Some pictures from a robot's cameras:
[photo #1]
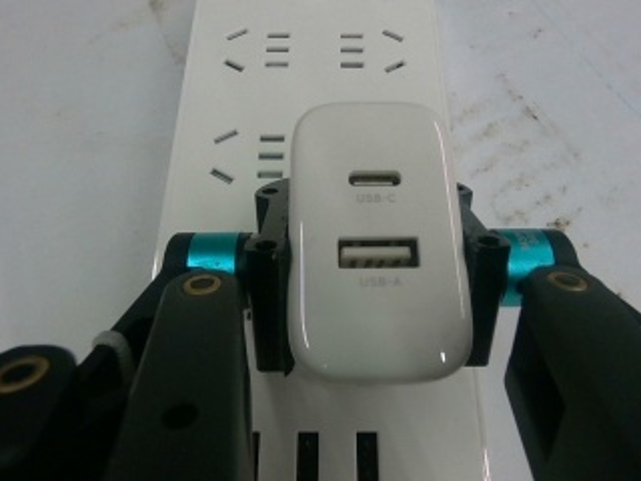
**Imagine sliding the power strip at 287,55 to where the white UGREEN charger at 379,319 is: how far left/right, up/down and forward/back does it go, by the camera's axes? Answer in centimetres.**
right: 2.3, then down: 7.8, then back: 6.3

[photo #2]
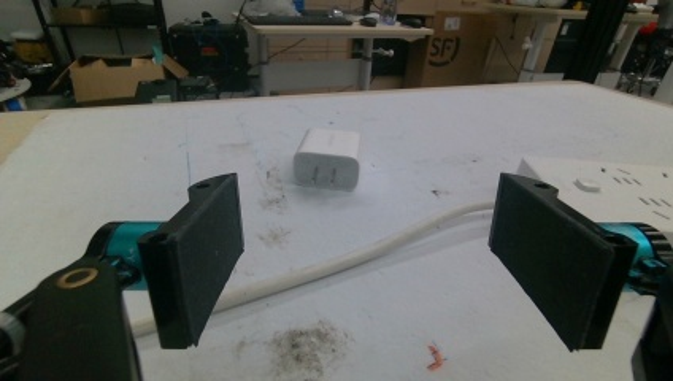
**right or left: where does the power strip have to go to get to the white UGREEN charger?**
left

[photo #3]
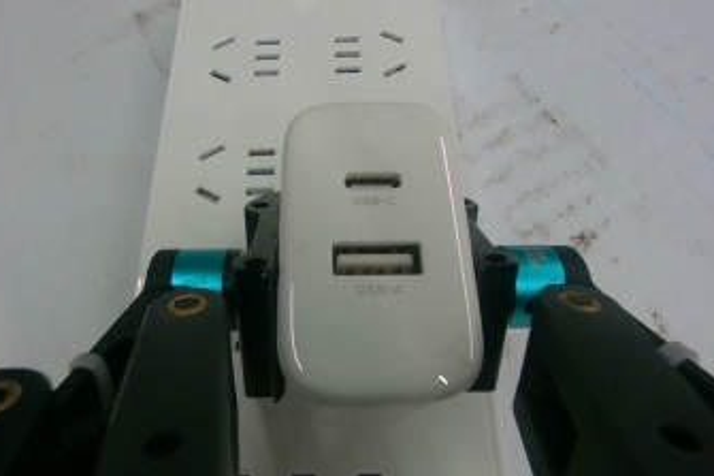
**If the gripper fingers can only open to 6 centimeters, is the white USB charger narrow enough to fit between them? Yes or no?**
yes

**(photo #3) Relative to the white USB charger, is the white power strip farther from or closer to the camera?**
farther

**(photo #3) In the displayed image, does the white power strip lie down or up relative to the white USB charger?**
up

